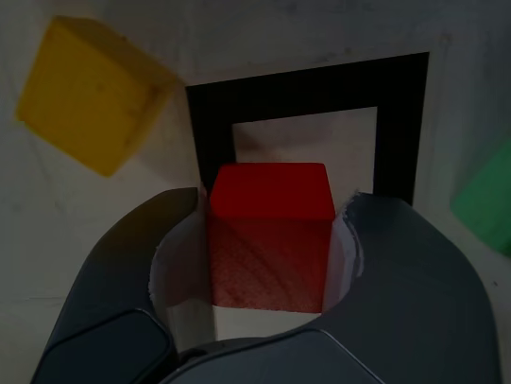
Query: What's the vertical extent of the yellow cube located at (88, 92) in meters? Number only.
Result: 0.041
